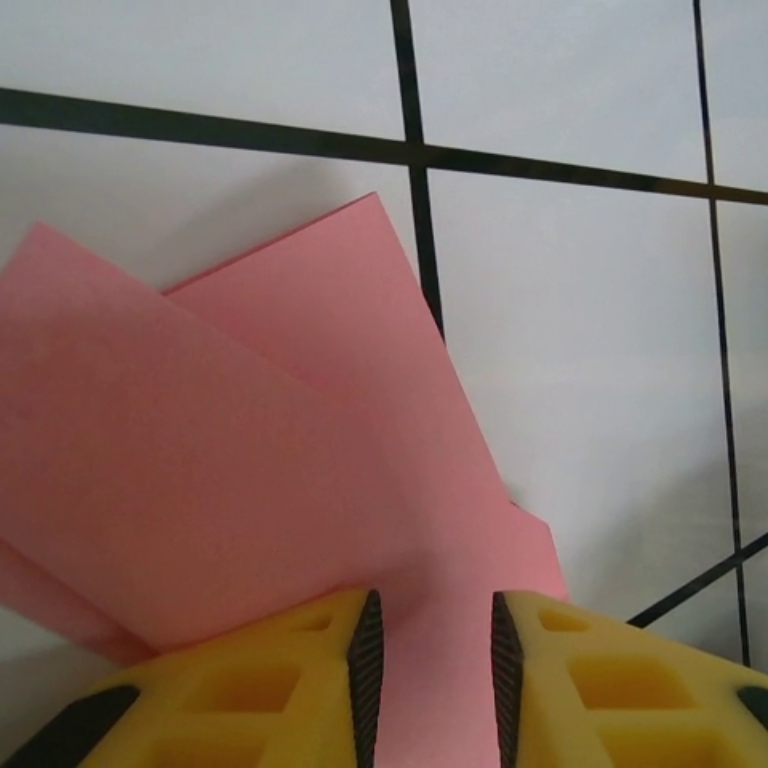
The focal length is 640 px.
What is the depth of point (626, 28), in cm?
14.4
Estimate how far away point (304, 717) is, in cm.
5.9
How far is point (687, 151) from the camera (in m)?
0.159
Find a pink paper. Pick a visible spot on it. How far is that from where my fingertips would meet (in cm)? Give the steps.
Where the fingertips would meet: pixel (436, 618), depth ≈ 9.4 cm
Pink paper: pixel (172, 476), depth ≈ 7.8 cm
Ahead = object depth − fingertip depth = 7.8 − 9.4 = -1.6 cm
Right of the fingertips ≈ -3.3 cm
Down from the fingertips ≈ -2.3 cm
Total distance = √(ahead² + right² + down²) = √((-1.6)² + (-3.3)² + (-2.3)²) = 4.3 cm
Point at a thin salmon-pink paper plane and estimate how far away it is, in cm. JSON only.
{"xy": [212, 455], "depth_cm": 8.1}
